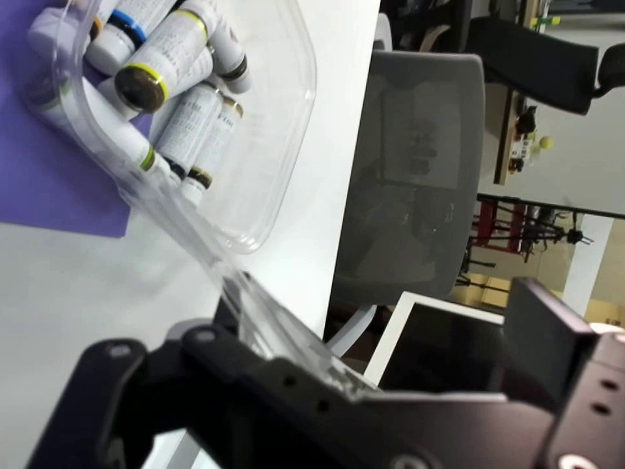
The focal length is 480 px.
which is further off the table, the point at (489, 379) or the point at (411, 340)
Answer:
point at (489, 379)
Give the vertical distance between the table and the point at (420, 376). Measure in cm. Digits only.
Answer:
14.7
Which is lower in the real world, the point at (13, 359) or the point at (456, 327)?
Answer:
point at (13, 359)
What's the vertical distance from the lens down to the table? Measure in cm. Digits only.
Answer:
22.1
